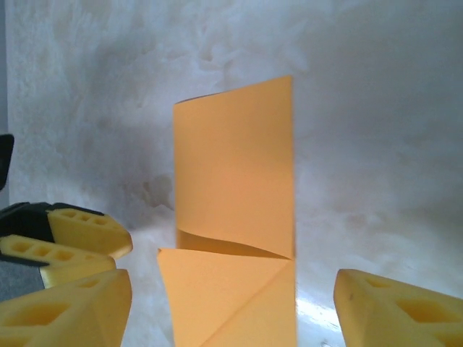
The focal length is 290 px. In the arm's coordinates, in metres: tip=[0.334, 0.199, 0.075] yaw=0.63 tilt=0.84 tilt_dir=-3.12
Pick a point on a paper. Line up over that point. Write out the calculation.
Paper: pixel (228, 275)
Spot straight below the gripper: (319, 246)
Offset right in the image ≈ -0.061 m
Offset up in the image ≈ -0.028 m
Image right, in the arm's axes = (cos(yaw), sin(yaw)) = (cos(0.63), sin(0.63)) = (0.808, 0.589)
Image up, in the arm's axes = (-sin(yaw), cos(yaw)) = (-0.589, 0.808)
Move = offset right · image right + offset up · image up = -0.061 · (0.808, 0.589) + (-0.028) · (-0.589, 0.808) = (-0.033, -0.059) m
New position = tip + move = (0.334, 0.199) + (-0.033, -0.059) = (0.301, 0.140) m
Distance to move = √((-0.033)² + (-0.059)²) = 0.068 m
Lined up before the move (within 0.02 m)? 0.068 ≥ 0.02, so no
